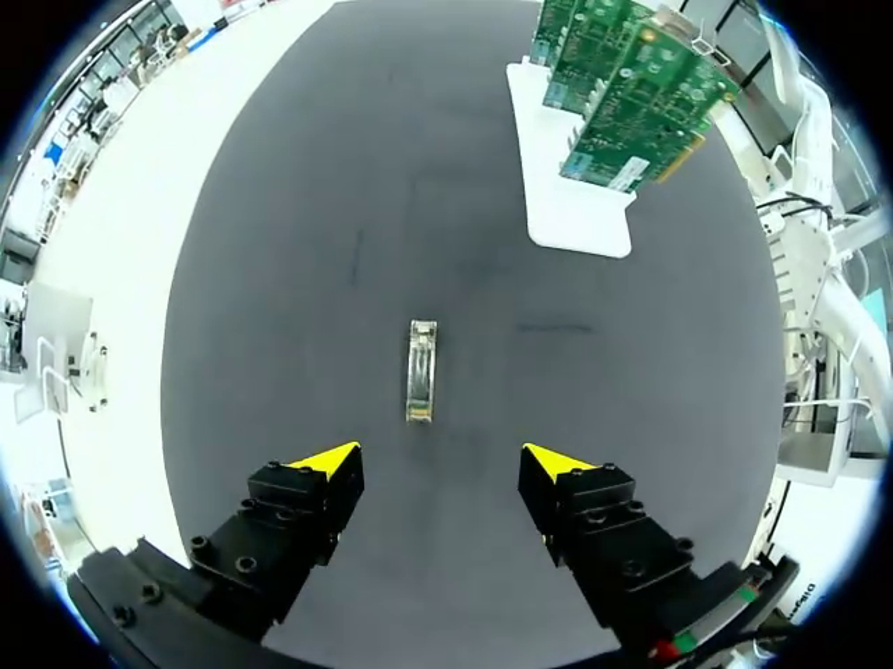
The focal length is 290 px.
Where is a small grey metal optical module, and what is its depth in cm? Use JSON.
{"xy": [422, 370], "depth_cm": 16.6}
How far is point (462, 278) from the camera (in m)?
0.176
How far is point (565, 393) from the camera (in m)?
0.169
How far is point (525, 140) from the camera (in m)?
0.192
